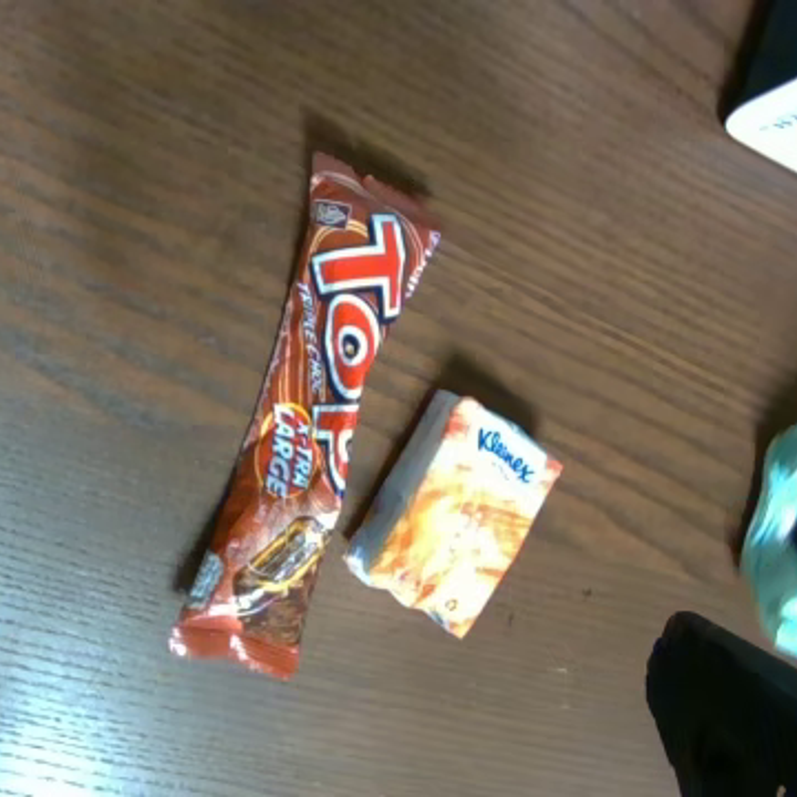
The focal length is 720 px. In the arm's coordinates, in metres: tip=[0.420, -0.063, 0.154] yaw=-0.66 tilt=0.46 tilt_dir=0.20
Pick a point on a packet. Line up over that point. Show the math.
Packet: pixel (370, 242)
Where the gripper would land: (155, 448)
Gap right in the image ~ 0.063 m
Gap up in the image ~ 0.068 m
Image right, in the arm's axes = (cos(yaw), sin(yaw)) = (cos(-0.66), sin(-0.66)) = (0.790, -0.613)
Image up, in the arm's axes = (-sin(yaw), cos(yaw)) = (0.613, 0.790)
Move = gap right * image right + gap up * image up = 0.063 * (0.790, -0.613) + 0.068 * (0.613, 0.790) = (0.091, 0.015) m
Target = tip + move = (0.420, -0.063) + (0.091, 0.015) = (0.511, -0.048) m
Length of the move = sqrt(0.091**2 + 0.015**2) = 0.092 m
Lined up already (within 0.02 m)? 0.092 >= 0.02, so no
